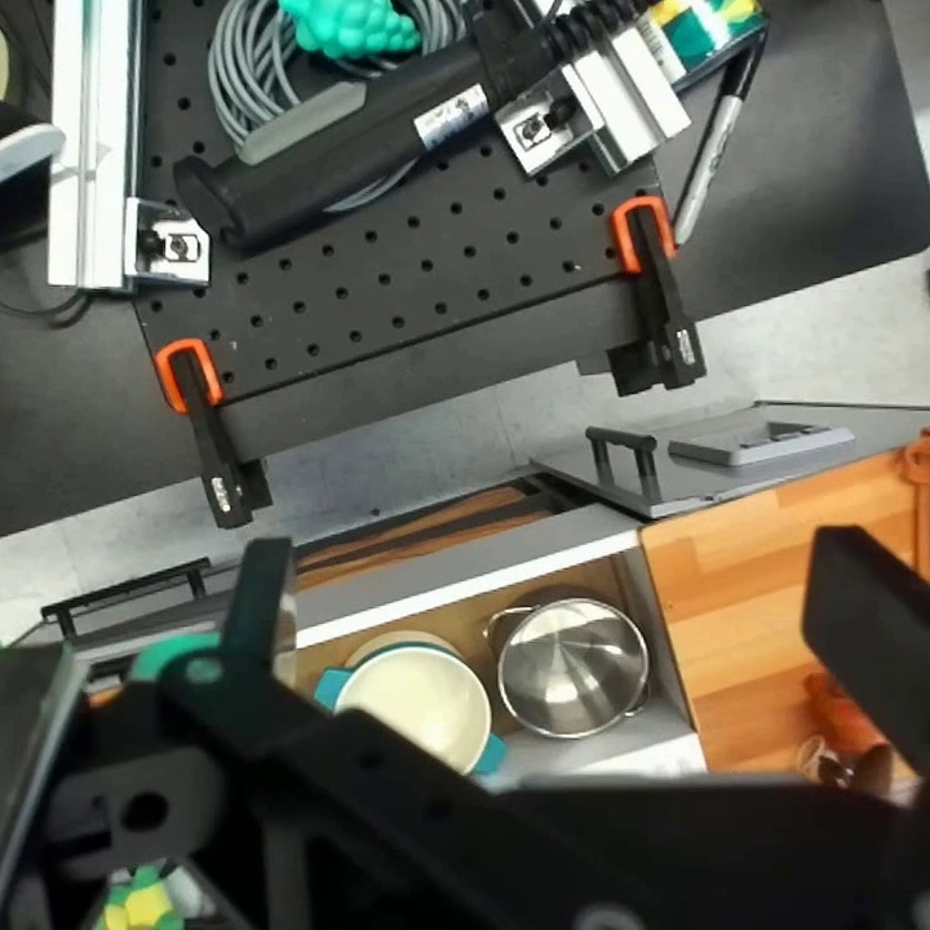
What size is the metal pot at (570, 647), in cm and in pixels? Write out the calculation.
Physical span ~ 12.4 cm
Opposite edges: (497, 678), (644, 645)
Apparent span = sqrt((644 - 497)**2 + (678 - 645)**2) = 151 px
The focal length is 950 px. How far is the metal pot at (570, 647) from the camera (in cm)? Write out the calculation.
Distance from the camera = focal length * physical span / apparent span = 950 * 12.4 / 151 = 78.0 cm
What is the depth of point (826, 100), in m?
0.56
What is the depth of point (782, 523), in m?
0.71
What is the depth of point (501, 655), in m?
0.77
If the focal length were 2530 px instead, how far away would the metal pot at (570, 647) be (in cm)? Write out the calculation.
Distance from the camera = focal length * physical span / apparent span = 2530 * 12.4 / 151 = 207.8 cm
